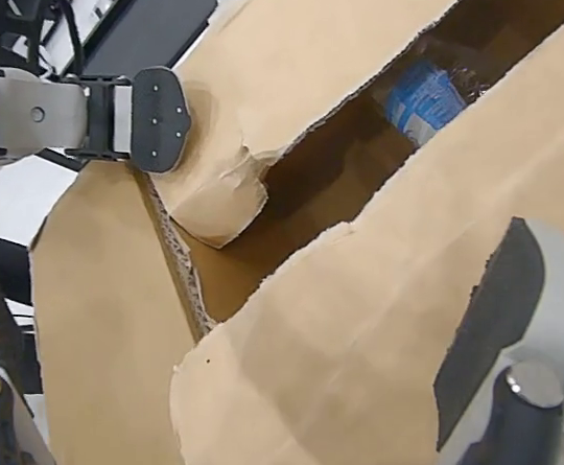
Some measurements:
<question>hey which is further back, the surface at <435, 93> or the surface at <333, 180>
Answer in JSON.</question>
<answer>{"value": "surface at <333, 180>"}</answer>
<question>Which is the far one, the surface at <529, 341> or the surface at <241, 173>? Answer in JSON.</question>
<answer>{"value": "surface at <241, 173>"}</answer>
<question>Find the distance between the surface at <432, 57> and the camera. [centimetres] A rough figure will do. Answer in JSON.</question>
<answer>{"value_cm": 32}</answer>
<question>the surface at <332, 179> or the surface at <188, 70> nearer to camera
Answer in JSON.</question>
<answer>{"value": "surface at <188, 70>"}</answer>
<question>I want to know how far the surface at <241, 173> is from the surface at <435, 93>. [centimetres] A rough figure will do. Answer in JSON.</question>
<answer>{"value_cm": 14}</answer>
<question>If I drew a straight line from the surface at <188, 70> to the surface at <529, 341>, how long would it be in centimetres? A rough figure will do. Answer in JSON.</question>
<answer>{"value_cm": 27}</answer>
